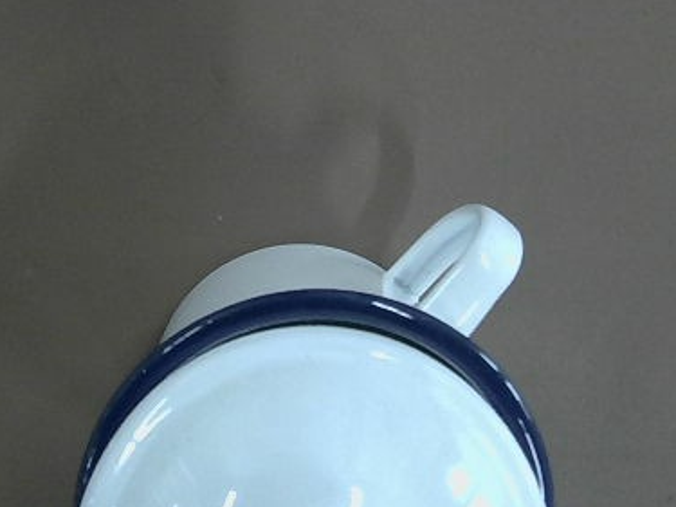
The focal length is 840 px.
Question: Could you check if the spot at <512, 138> is closer to the camera than 50 cm? Reply YES or NO.
Answer: YES

Question: Roughly how far is the spot at <512, 138> from the spot at <429, 121> in the actual scene, in cm?
Answer: 2.8 cm

Question: what is distance of the spot at <619, 323> to the camera
Measure in cm.
Answer: 29.7 cm

Question: Is the spot at <507, 91> less than 14 cm out from the lens? Reply YES or NO.
Answer: NO

Question: From the spot at <507, 91>, how far is the spot at <54, 92>, in cm?
Answer: 14.9 cm

Question: Tell me the distance from the camera to the spot at <375, 71>. Measure in cm.
Answer: 27.4 cm

Question: How far back from the lens is the spot at <170, 219>, in cm?
Answer: 27.7 cm

